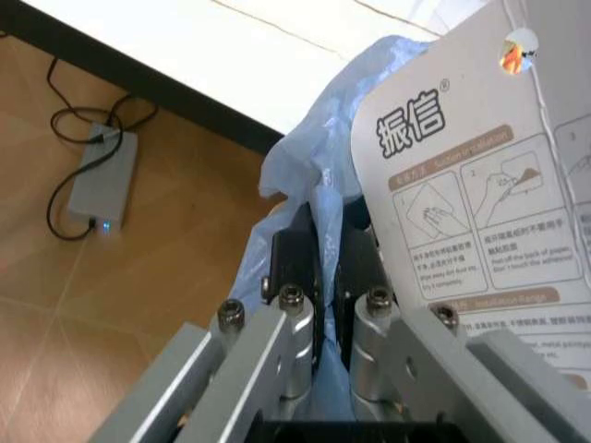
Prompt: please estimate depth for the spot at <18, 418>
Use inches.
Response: 26.8 in

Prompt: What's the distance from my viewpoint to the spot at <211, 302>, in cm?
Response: 94.4 cm

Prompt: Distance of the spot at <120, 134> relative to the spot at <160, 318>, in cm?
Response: 46.3 cm

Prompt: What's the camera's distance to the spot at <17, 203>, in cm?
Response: 81.8 cm

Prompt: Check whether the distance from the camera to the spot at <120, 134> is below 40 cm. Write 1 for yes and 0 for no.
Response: 0

